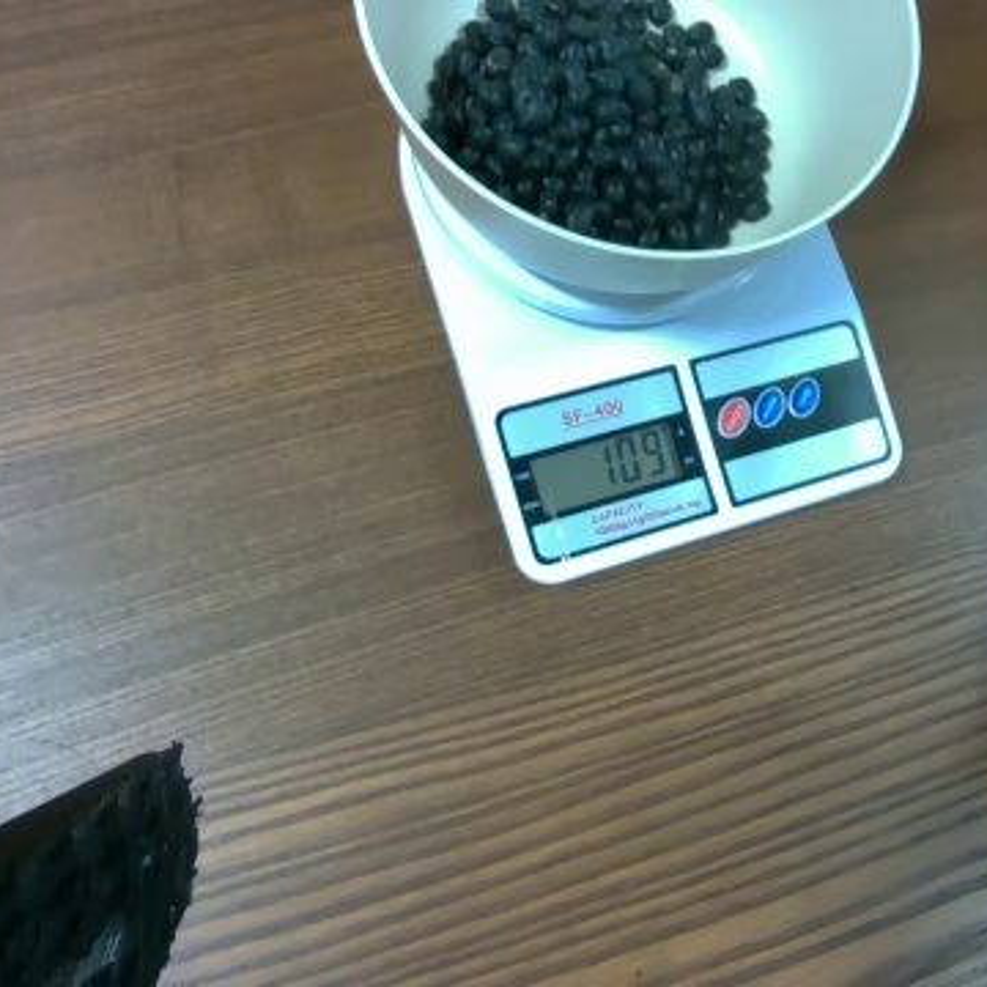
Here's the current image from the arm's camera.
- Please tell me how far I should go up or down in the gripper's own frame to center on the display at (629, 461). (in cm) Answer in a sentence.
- The up/down move of the end effector in its own frame that lines it up with the display at (629, 461) is 5.5 centimeters down.
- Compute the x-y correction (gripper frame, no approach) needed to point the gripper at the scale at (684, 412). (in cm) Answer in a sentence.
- To center the scale at (684, 412) on the tool axis, the gripper moves 2.0 centimeters to the right and 4.2 centimeters down.
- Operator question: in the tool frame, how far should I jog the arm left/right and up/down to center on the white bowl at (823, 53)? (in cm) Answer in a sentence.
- The sideways and vertical offset from the gripper's axis to the white bowl at (823, 53) is 6.8 centimeters to the right and 7.5 centimeters up.
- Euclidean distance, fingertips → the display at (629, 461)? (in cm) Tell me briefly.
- Distance from the fingertips to the display at (629, 461): 22.3 centimeters.
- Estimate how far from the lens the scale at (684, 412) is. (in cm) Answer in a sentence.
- In camera coordinates, the scale at (684, 412) has a depth of 31.9 centimeters.
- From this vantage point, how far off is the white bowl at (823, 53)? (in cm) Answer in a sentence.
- From where the picture was taken, the white bowl at (823, 53) is about 30.8 centimeters away.
